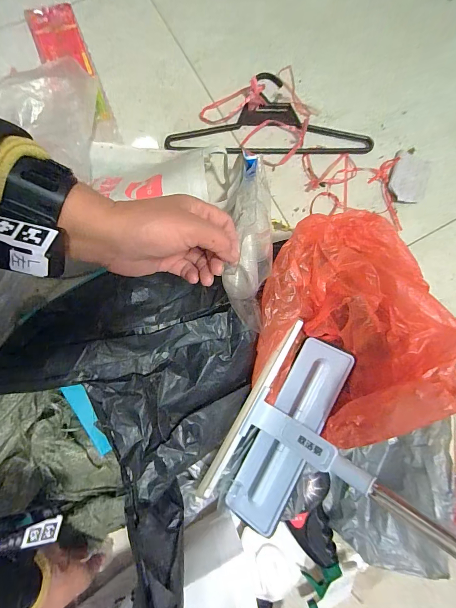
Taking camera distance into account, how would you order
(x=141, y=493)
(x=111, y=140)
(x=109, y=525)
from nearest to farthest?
(x=141, y=493)
(x=109, y=525)
(x=111, y=140)

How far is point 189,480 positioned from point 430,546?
0.368 metres

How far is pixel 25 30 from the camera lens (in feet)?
2.185

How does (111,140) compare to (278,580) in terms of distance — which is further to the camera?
(111,140)

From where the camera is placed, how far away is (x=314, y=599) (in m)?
0.475

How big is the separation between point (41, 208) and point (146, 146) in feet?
1.551

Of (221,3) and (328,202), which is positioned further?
(221,3)

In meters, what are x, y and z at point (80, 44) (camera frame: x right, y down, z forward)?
(-0.317, -0.560, 0.676)

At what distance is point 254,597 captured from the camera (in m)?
0.456

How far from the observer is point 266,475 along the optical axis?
1.520ft

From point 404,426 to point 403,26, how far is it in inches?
34.24

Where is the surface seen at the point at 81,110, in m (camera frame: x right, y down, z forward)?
(-0.245, -0.322, 0.524)

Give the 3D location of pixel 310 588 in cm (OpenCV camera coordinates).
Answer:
(13.3, 46.1, 50.8)

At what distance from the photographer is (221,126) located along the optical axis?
2.111ft

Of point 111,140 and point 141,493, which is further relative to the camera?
point 111,140

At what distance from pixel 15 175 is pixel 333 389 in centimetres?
46.0

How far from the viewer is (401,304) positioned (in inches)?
15.95

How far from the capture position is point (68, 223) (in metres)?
0.226

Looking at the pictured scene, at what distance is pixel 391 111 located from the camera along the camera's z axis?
26.13 inches

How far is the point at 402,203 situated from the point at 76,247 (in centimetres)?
62.6

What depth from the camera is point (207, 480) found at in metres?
0.451

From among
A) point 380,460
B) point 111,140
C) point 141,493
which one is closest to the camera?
point 141,493

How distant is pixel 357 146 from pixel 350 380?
0.477 metres
